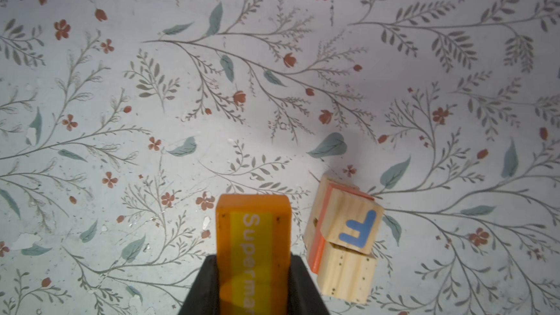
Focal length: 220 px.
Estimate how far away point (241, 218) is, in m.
0.079
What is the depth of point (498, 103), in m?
0.182
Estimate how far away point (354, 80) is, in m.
0.188
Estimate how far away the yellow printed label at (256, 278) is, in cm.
8.2
